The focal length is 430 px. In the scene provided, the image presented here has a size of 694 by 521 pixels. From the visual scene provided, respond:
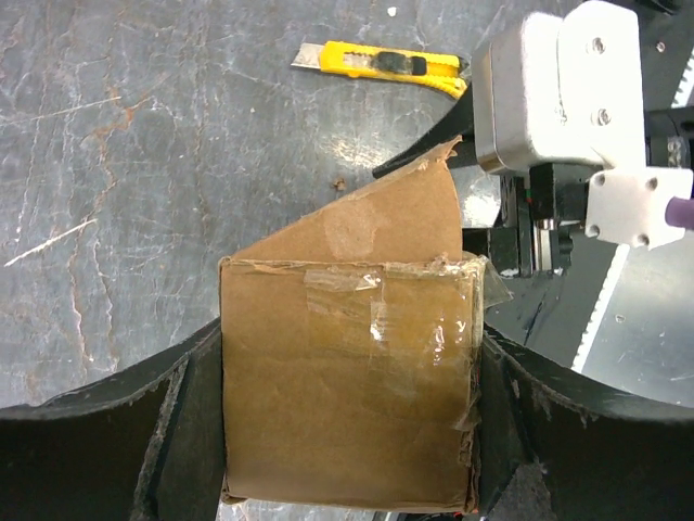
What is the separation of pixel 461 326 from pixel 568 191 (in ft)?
0.17

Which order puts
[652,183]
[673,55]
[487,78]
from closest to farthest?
[652,183], [487,78], [673,55]

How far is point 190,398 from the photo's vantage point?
92mm

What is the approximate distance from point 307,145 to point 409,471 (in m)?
0.27

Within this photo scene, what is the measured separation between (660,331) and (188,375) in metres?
0.46

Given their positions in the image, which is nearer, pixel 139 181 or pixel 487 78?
pixel 487 78

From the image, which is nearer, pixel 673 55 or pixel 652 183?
pixel 652 183

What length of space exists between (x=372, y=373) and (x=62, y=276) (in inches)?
11.38

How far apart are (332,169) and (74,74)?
0.19m

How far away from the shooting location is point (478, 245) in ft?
0.63

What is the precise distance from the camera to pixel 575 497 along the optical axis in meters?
0.07

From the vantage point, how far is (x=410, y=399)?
10.9 cm

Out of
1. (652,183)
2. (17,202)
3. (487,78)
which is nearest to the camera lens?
(652,183)

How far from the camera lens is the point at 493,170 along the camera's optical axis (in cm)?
13.4

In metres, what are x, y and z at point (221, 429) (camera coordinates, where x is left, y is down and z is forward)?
(0.035, 0.045, 0.114)

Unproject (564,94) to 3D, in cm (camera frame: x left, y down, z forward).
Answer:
(-5.6, -4.4, 11.1)

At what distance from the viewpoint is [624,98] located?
0.12 meters

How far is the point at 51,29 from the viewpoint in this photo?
0.948 feet

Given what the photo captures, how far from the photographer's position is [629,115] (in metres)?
0.12

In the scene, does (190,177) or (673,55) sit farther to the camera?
(673,55)

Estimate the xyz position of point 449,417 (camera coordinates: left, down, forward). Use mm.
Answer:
(-25, 40, 108)

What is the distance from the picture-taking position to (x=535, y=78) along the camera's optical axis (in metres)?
0.11

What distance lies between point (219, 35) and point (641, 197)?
306 millimetres
